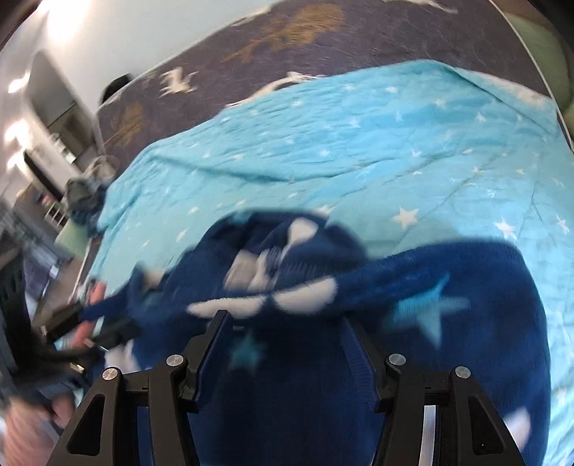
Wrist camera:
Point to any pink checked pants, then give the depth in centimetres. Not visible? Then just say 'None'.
None
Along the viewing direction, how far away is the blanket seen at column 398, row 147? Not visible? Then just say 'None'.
around 37.1 cm
